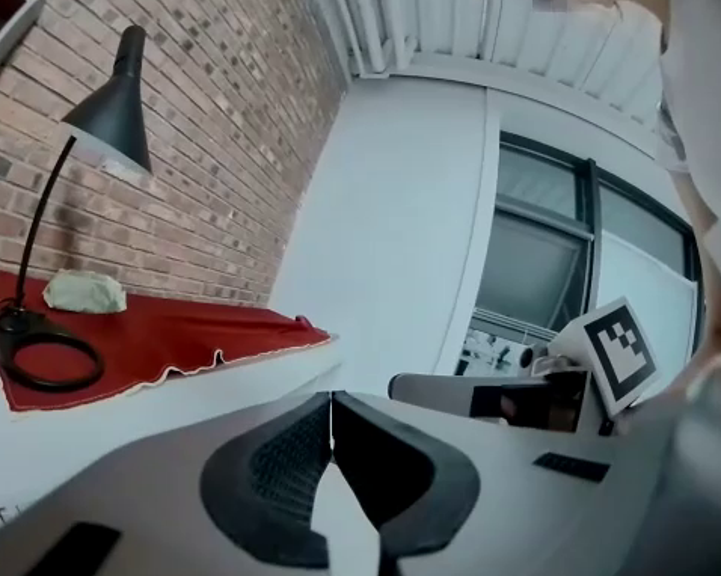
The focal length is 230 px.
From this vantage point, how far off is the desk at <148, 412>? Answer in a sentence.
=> Along the camera's viewing axis, the desk at <148, 412> is 17.7 centimeters out.
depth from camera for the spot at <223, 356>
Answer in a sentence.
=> The z-distance from the camera to the spot at <223, 356> is 39.0 centimeters.
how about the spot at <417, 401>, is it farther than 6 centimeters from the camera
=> Yes.
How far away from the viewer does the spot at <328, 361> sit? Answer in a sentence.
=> From the viewpoint of this photo, the spot at <328, 361> is 85.7 centimeters away.
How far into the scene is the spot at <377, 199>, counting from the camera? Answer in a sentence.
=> In this image, the depth of the spot at <377, 199> is roughly 129.6 centimeters.
